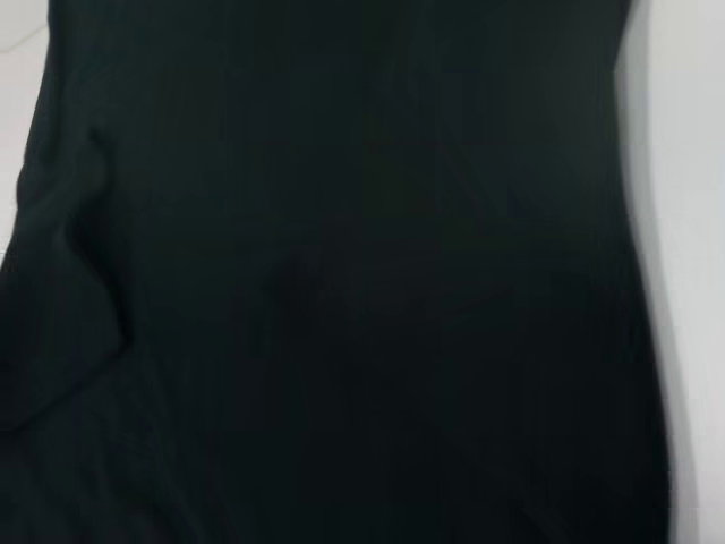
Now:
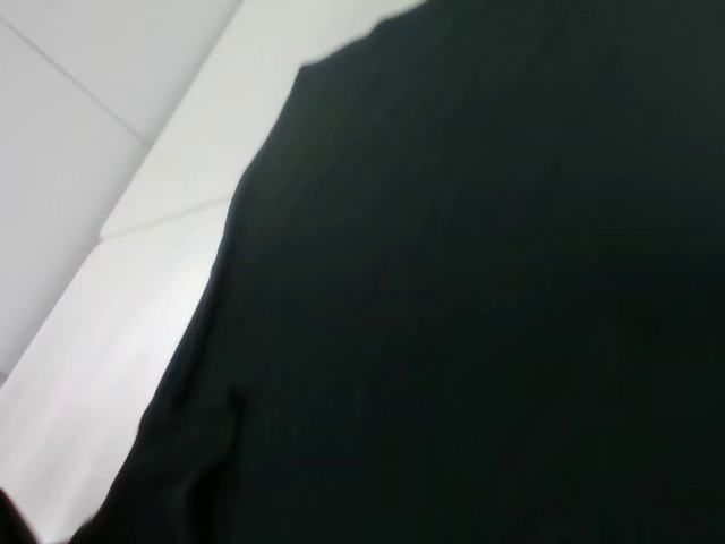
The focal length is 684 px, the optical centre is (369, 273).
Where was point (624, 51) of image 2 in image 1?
out of view
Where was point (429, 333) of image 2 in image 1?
[323, 153]
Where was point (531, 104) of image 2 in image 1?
out of view
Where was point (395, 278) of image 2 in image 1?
[268, 90]
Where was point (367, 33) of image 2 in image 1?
out of view
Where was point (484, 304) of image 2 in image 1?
[381, 102]
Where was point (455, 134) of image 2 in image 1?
out of view
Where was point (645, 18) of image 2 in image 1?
out of view
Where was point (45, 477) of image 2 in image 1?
out of view
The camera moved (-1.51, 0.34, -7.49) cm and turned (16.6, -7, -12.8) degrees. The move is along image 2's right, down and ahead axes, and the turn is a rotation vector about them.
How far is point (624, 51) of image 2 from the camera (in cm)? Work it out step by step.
In image 1: out of view, so can't triangulate
Depth by eye ~ 43.4 cm
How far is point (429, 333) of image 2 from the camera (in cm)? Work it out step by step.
In image 1: (323, 153)
Lens distortion: small
Corrected for the turn = (323, 153) rotated by (-16.6, 7, 12.8) degrees = (412, 354)
Shift in y = 354 - 333 = 21 px
Pixels from centre = 354 - 273 = 81 px
Depth = (focal length * move down - pixels from centre * move ahead) / shift = (684 * 0.34 - 81 * (-7.49)) / 21 = (232.56 - (-606.69)) / 21 = 839.25 / 21 = 40.0 cm
